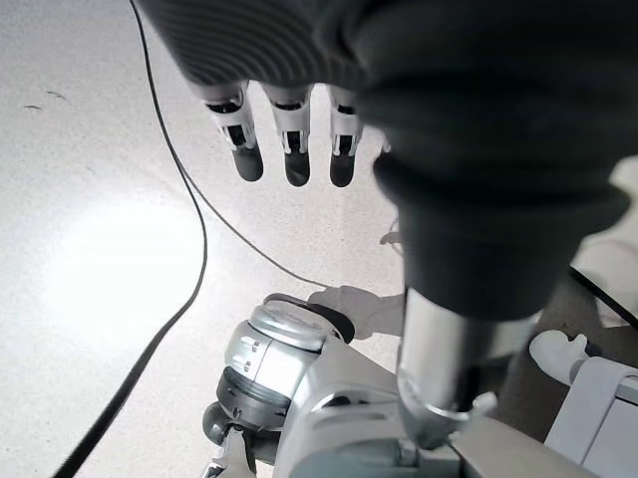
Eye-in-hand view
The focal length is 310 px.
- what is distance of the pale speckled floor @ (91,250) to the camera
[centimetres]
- Depth: 60.3 centimetres.
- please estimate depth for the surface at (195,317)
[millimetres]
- Roughly 608 millimetres.
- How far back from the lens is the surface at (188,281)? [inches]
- Roughly 24.0 inches from the viewpoint.
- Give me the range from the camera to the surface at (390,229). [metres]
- Close to 0.675 metres.
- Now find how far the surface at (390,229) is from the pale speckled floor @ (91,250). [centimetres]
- Approximately 61.0 centimetres.
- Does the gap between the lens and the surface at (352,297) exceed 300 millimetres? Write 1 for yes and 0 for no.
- 1
